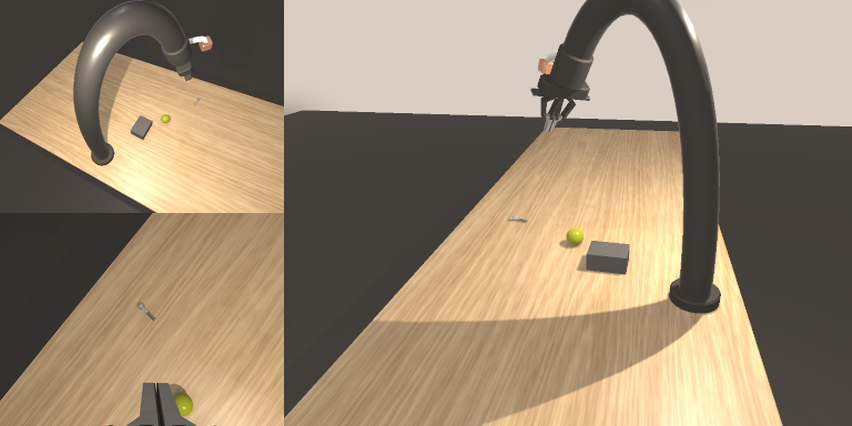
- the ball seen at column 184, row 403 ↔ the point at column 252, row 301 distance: 24 centimetres
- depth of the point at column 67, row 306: 122 centimetres
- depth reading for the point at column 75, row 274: 126 centimetres
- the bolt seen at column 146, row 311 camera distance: 37 centimetres
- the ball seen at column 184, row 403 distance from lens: 30 centimetres
